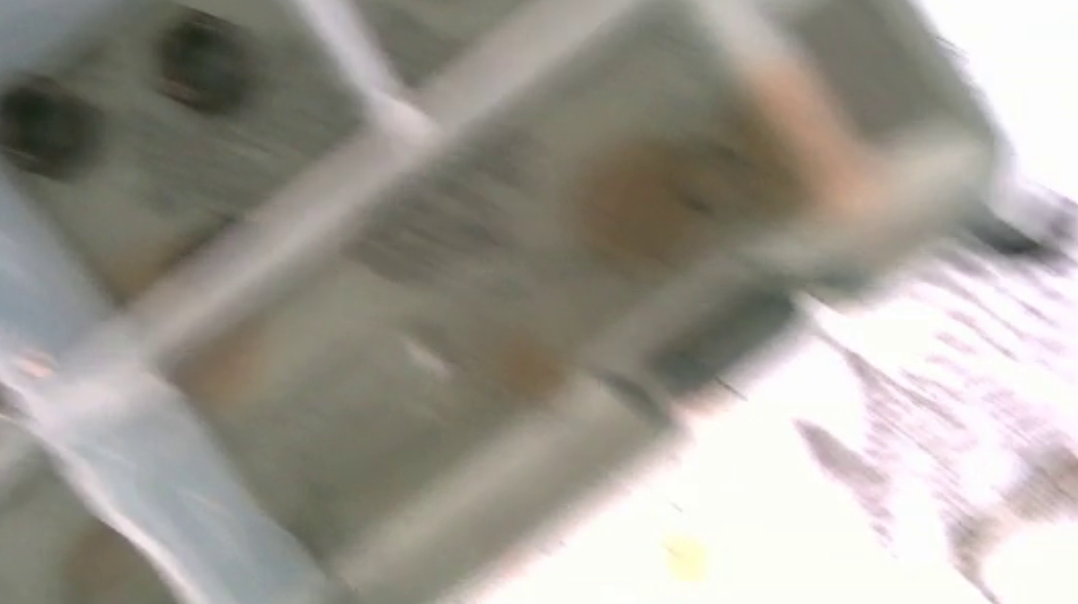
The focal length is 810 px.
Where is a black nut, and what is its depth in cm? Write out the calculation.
Pixel: (203, 46)
Edge pixels: (204, 13), (204, 113)
Size in the image = 113 - 13 = 100 px
True size ≈ 2.1 cm
Depth = focal length * true size / size in the image = 810 * 2.1 / 100 = 17.0 cm
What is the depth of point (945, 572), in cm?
18.7
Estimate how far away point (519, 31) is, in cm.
17.1
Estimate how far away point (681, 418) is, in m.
0.181
